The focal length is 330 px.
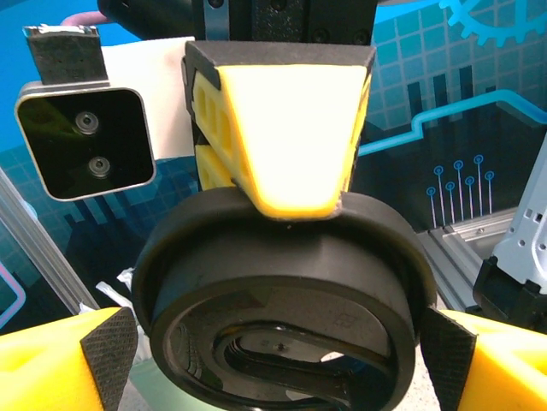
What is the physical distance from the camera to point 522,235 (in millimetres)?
315

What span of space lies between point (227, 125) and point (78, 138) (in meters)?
0.076

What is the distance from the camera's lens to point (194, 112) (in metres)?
0.116

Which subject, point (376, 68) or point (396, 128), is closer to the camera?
point (376, 68)

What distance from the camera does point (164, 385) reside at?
1.309ft

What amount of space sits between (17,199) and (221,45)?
0.739 meters

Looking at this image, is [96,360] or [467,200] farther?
[467,200]

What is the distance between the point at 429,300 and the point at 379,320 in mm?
20

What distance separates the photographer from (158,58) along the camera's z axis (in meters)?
0.133

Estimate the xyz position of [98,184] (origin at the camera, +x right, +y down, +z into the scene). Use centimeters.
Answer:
(-7.1, -0.8, 13.5)

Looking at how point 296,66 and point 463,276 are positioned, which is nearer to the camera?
point 296,66

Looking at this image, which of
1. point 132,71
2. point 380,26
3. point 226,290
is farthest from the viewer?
point 380,26

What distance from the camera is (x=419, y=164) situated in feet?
2.026

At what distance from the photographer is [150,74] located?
0.439ft

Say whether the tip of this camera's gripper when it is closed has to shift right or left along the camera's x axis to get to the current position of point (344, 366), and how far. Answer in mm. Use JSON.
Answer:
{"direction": "right", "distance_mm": 20}

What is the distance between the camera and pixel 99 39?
0.391 ft

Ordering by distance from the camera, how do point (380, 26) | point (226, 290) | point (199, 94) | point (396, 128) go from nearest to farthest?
point (226, 290) → point (199, 94) → point (380, 26) → point (396, 128)

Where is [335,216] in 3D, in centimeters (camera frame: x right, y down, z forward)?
(1.3, 0.2, 7.0)

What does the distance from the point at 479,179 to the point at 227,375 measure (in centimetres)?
67.6

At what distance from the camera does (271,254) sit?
6.8 centimetres

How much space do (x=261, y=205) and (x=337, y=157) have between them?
0.018 m

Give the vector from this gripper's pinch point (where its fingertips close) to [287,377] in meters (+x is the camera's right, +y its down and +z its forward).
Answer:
(0.003, 0.016, 0.004)

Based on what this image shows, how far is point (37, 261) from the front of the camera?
26.81 inches

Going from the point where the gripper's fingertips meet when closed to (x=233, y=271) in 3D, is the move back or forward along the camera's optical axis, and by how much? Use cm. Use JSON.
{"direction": "back", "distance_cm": 2.5}

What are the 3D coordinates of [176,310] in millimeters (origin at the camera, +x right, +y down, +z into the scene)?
(-22, 24, 76)

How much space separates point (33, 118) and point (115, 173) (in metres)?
0.033

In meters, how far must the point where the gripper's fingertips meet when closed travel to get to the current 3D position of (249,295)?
0.021
